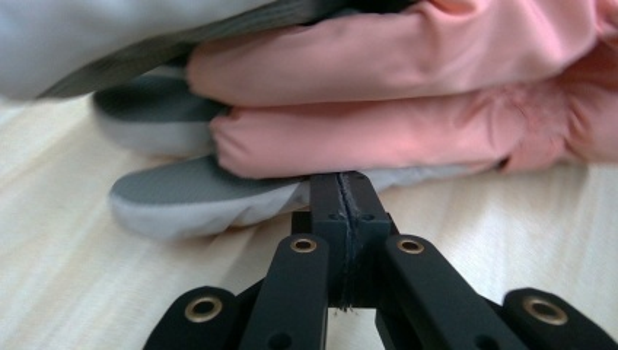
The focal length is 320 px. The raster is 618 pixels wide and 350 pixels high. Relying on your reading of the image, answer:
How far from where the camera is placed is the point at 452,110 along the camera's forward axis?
112 mm

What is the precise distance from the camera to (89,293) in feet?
0.358

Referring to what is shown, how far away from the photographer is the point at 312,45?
7.5 cm

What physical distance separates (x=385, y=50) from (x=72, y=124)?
13.8 cm

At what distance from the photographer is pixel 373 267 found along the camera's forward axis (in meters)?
0.077

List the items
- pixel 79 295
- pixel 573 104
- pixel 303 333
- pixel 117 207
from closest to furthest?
pixel 303 333 → pixel 117 207 → pixel 79 295 → pixel 573 104

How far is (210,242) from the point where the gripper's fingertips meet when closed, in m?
0.052

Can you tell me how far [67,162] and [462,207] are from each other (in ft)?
0.546

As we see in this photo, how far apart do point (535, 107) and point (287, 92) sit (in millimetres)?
114

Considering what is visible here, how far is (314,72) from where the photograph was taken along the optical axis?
0.086 m

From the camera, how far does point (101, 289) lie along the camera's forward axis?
0.110 metres

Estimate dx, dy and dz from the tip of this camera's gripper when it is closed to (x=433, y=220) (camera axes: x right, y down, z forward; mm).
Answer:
(41, 12, 17)

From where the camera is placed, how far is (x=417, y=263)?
6.5cm

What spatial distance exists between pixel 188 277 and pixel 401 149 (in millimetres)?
87

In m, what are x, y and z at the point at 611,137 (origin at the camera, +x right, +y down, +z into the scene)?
(0.112, -0.014, 0.116)

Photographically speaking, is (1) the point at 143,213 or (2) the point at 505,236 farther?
(2) the point at 505,236

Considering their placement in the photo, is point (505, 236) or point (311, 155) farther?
point (505, 236)

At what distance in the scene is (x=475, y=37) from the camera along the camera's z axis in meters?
0.094

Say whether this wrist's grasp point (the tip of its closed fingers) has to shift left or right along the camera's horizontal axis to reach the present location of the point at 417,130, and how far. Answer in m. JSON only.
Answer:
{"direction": "right", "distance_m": 0.024}

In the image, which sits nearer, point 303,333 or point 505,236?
point 303,333

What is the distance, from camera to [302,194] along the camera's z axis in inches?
3.96

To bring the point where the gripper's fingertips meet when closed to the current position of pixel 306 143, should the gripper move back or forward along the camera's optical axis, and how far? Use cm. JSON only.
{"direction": "back", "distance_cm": 2.0}

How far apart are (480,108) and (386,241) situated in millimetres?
77

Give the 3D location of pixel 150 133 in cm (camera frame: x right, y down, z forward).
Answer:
(-4.6, -1.2, 9.3)

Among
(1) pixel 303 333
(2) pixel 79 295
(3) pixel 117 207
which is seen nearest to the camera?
(1) pixel 303 333

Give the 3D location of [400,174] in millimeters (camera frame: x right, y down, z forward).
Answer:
(32, 0, 109)

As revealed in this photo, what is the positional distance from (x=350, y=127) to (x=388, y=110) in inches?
0.52
